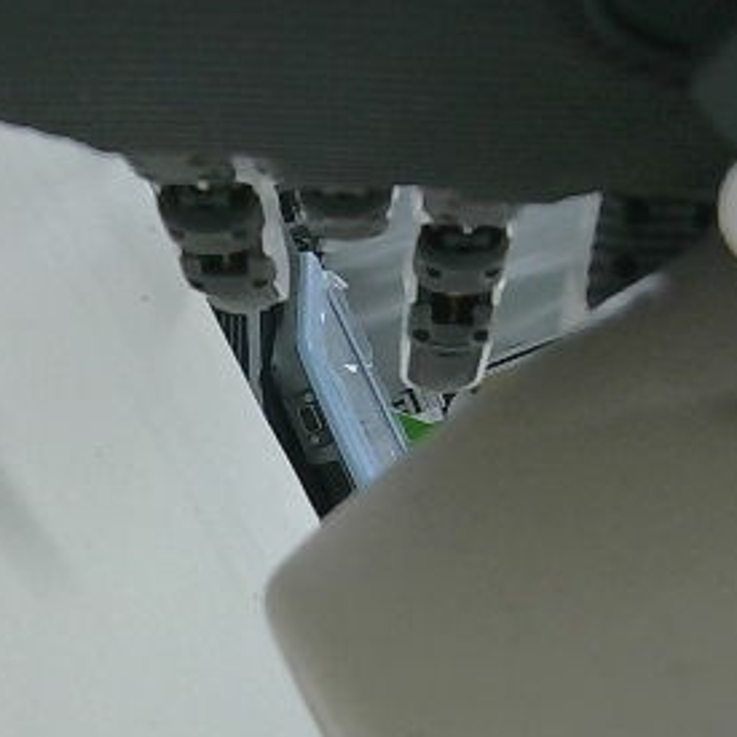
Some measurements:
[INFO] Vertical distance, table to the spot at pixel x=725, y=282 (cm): 15.3
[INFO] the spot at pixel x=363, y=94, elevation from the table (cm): 13.1
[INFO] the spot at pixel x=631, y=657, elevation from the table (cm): 13.4
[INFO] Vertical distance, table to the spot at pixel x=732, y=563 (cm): 14.4
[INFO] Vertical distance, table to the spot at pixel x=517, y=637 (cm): 12.5
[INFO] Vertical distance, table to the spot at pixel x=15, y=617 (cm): 0.0
